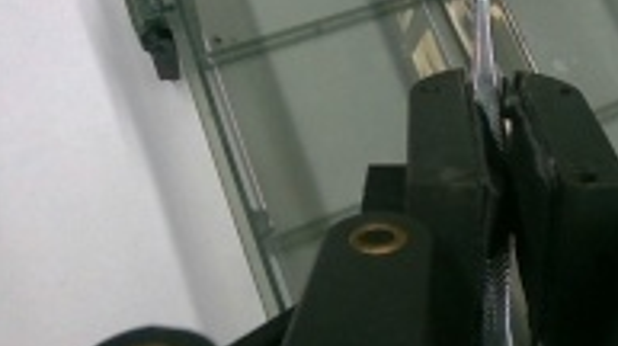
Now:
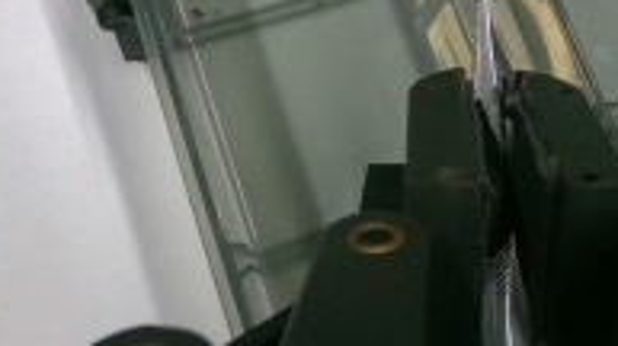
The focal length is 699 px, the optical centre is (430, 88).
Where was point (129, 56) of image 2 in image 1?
[163, 76]
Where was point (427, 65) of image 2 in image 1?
[411, 79]
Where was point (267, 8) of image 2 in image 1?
[275, 34]
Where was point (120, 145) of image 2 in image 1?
[155, 151]
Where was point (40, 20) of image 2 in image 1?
[86, 49]
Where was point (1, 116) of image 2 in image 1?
[56, 129]
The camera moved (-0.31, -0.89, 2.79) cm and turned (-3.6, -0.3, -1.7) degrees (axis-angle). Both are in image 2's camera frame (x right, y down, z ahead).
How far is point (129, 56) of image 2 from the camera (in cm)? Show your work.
Match in image 1: (163, 76)
Lens distortion: small
Without the rotation = (163, 76) rotated by (3.6, 0.3, 1.7) degrees = (167, 24)
Shift in x = 167 - 129 = 38 px
Pixels from centre = 167 - 430 = -263 px
Depth = (focal length * move right - pixels from centre * move ahead) / shift = (699 * (-0.31) - (-263) * 2.79) / 38 = (-216.69 - (-733.77)) / 38 = 517.08 / 38 = 13.6 cm
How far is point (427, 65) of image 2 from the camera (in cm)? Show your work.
Match in image 1: (411, 79)
Lens distortion: small
Without the rotation = (411, 79) rotated by (3.6, 0.3, 1.7) degrees = (416, 34)
Shift in y = 34 - 65 = -31 px
Pixels from centre = 34 - 88 = -54 px
Depth = (focal length * move down - pixels from centre * move ahead) / shift = (699 * (-0.89) - (-54) * 2.79) / (-31) = (-622.11 - (-150.66)) / (-31) = -471.45 / (-31) = 15.2 cm
